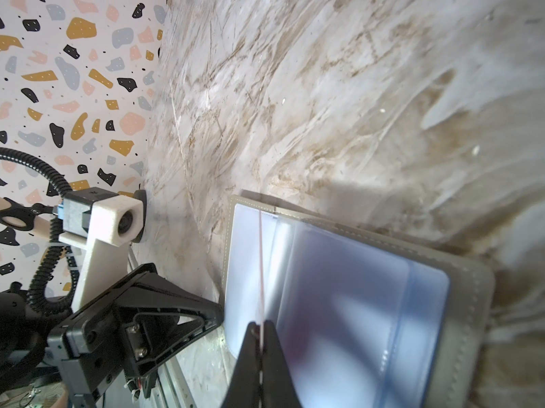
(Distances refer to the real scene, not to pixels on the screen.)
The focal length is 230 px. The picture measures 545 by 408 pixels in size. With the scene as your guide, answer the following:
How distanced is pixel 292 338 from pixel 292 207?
70 millimetres

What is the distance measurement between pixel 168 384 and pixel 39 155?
21.83 inches

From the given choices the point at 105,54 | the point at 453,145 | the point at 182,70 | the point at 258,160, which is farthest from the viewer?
the point at 105,54

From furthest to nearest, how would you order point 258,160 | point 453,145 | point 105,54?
1. point 105,54
2. point 258,160
3. point 453,145

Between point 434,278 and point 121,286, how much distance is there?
21.7 centimetres

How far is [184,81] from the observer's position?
359 millimetres

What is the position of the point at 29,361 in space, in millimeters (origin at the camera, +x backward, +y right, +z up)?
(-177, -198, -120)

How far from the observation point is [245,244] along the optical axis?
0.565 ft

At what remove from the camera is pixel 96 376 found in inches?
6.19

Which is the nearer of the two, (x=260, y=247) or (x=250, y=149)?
(x=260, y=247)

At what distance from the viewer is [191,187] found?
0.934 feet

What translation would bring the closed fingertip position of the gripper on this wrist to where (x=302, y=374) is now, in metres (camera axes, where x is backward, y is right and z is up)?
(-0.027, 0.021, -0.034)

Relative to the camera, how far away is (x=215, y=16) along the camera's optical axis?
0.942 ft

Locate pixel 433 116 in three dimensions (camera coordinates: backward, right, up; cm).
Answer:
(-9.4, 6.3, 3.2)

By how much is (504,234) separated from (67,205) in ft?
0.787

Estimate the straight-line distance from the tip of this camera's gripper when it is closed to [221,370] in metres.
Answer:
0.130

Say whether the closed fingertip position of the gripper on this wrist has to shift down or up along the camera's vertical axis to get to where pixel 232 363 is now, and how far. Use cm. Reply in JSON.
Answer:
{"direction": "down", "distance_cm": 6.8}

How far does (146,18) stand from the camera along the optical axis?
0.575 m

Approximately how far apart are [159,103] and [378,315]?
21.71 inches

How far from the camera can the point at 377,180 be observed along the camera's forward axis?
108mm

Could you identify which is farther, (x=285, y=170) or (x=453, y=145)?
(x=285, y=170)

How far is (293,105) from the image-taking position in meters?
0.156

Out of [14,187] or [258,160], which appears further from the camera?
[14,187]

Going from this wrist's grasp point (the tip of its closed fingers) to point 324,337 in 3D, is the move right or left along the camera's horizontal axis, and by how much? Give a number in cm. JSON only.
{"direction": "right", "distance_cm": 3.1}

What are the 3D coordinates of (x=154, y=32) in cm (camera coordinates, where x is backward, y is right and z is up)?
(-59.1, -31.5, 42.8)

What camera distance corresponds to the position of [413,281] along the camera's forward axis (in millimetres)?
89

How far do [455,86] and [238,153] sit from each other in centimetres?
15.2
